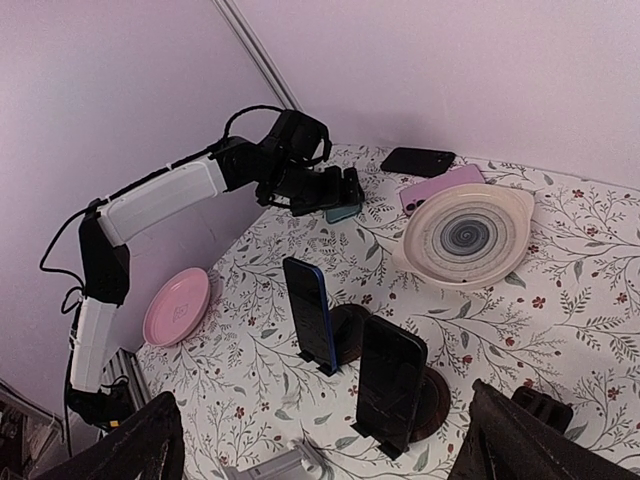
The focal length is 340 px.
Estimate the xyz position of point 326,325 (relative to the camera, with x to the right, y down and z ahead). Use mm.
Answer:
(6, 100, 381)

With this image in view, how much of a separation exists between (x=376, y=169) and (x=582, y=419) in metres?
0.57

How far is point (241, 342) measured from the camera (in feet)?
1.77

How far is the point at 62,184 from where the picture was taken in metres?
0.55

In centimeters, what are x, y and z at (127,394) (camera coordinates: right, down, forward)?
(-39.8, 32.0, 57.0)

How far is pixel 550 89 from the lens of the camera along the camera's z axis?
35.8cm

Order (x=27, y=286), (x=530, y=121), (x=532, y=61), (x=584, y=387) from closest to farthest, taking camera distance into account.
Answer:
(x=584, y=387) → (x=532, y=61) → (x=530, y=121) → (x=27, y=286)

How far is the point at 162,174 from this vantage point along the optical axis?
1.359 ft

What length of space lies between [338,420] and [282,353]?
146 millimetres

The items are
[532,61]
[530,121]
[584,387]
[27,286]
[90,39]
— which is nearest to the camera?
[584,387]

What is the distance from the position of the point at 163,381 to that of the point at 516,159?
745 mm

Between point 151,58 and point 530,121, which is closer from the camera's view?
point 530,121

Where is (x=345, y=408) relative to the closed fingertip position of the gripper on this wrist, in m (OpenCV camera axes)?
(0.028, 0.154, 0.284)

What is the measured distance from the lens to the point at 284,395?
0.43 meters

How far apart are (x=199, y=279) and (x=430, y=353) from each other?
511mm

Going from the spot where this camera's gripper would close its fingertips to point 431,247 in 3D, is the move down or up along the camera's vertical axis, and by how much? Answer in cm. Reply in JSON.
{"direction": "up", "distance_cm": 3.9}

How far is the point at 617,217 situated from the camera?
34.0cm

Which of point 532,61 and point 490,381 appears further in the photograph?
point 532,61

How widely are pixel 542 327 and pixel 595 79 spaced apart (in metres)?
0.31

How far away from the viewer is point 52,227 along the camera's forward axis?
55.9 cm

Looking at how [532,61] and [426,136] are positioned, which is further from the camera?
[426,136]

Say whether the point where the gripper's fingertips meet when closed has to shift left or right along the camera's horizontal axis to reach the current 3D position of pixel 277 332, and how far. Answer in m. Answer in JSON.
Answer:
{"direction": "left", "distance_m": 0.070}

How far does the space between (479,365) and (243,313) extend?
0.40 meters

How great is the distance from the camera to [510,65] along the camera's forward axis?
0.38 metres

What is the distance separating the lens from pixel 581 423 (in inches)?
9.07

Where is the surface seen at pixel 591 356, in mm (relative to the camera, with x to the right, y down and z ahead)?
(285, 125, 266)

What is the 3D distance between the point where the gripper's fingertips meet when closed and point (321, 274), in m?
0.27
